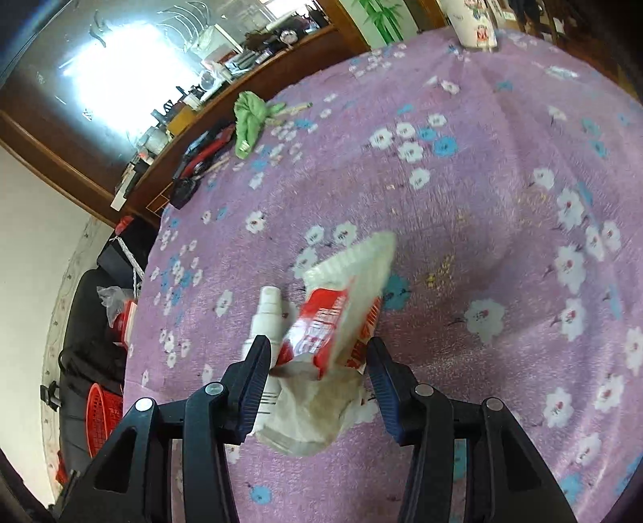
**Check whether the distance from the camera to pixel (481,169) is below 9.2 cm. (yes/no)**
no

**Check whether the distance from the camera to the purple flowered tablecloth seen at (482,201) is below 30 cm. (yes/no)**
yes

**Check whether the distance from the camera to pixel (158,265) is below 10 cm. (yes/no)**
no

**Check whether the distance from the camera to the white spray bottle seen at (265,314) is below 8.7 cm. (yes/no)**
no

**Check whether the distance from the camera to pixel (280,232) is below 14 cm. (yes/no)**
no

